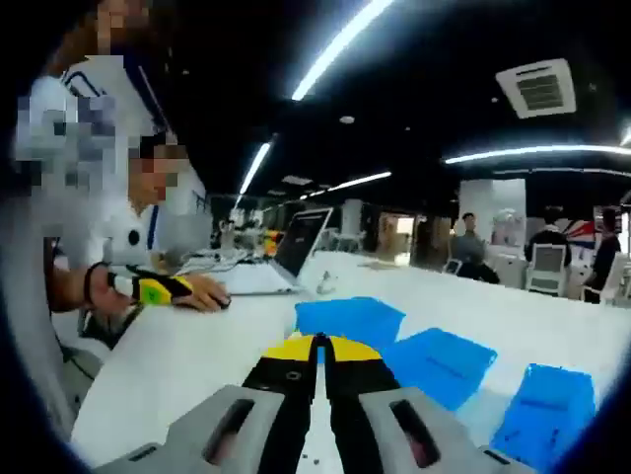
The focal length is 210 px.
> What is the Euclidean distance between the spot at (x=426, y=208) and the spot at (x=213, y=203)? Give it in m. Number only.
5.28
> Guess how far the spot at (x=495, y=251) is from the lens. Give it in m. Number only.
2.62
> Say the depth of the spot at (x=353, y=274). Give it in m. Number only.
0.90
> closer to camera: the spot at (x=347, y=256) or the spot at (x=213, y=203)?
spot at (x=347, y=256)
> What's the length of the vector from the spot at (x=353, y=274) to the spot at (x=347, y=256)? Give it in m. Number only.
0.55
